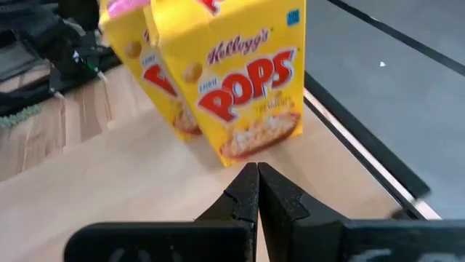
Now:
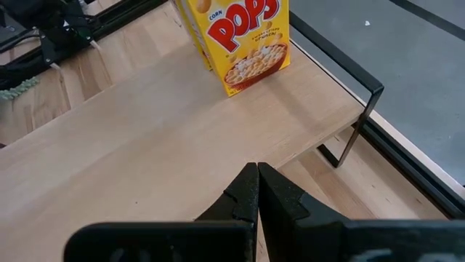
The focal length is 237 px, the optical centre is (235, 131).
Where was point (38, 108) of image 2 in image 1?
[33, 138]
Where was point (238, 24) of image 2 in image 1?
[238, 94]
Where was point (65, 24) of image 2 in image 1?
[75, 54]
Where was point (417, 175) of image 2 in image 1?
out of view
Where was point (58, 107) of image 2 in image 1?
[53, 139]
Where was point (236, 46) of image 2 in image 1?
[234, 117]
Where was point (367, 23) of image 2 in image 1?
[382, 64]
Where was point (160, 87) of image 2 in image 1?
[148, 144]
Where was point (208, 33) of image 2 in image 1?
[199, 103]
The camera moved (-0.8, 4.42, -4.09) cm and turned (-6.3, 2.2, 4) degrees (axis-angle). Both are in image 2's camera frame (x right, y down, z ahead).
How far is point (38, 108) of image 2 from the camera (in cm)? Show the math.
In image 1: (33, 138)
Lens distortion: small
With the camera's turn undone = (33, 138) rotated by (6.3, -2.2, -4) degrees = (17, 127)
Disparity in x = 17 - 38 = -21 px
Pixels from centre = 17 - 235 = -218 px
Depth = (focal length × move right - pixels from centre × move ahead) / disparity = (237 × (-0.8) - (-218) × (-4.09)) / (-21) = (-189.6 - 891.62) / (-21) = -1081.22 / (-21) = 51.5 cm
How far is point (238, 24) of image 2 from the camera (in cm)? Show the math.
In image 1: (238, 94)
Lens distortion: small
With the camera's turn undone = (238, 94) rotated by (6.3, -2.2, -4) degrees = (225, 67)
Disparity in y = 67 - 24 = 43 px
Pixels from centre = 67 - 131 = -64 px
Depth = (focal length × move down - pixels from centre × move ahead) / disparity = (237 × 4.42 - (-64) × (-4.09)) / 43 = (1047.54 - 261.76) / 43 = 785.78 / 43 = 18.3 cm
